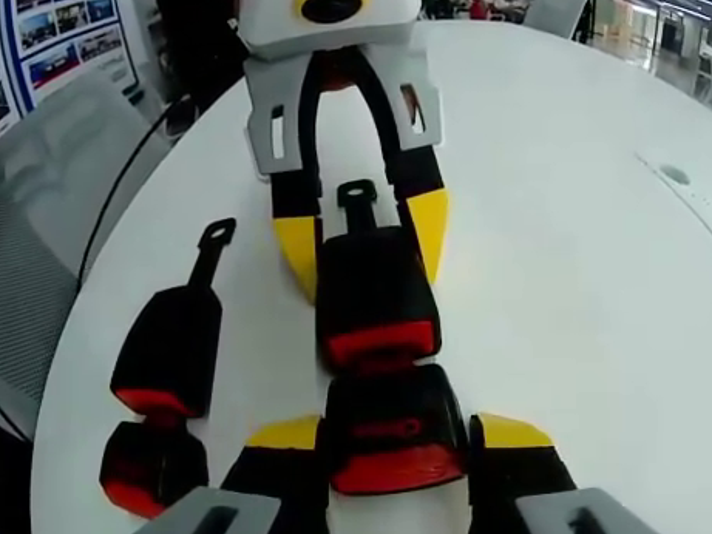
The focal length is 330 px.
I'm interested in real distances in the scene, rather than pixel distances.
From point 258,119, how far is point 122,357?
0.454ft

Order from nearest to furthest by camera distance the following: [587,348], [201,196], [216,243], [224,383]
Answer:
[587,348] < [224,383] < [216,243] < [201,196]

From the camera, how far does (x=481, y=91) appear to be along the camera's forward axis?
0.40 metres

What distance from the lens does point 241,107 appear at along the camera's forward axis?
0.52 meters

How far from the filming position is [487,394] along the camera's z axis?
0.13 metres

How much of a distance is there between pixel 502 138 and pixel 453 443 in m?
0.29

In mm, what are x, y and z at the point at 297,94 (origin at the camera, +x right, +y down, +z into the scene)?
(-30, -82, 140)

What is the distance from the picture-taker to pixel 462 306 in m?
0.16

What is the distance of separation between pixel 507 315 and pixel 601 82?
649 mm

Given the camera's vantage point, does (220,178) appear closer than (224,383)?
No

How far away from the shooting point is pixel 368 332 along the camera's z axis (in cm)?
12.6

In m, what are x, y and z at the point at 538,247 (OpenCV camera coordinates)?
(0.112, -0.013, 0.180)

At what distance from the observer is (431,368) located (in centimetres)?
11.9

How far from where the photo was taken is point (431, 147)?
15.3 centimetres

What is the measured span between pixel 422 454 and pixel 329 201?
0.19 m

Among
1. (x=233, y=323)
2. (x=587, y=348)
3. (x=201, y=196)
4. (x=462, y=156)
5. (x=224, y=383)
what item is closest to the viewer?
(x=587, y=348)

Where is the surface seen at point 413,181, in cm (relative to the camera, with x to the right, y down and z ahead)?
(2.8, -4.2, 15.5)

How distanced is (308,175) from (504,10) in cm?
549.6

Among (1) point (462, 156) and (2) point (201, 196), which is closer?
(1) point (462, 156)

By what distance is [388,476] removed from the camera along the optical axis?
0.09 meters

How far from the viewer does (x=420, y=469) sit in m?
0.09

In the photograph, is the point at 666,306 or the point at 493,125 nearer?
the point at 666,306

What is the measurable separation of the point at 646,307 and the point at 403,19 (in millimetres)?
198
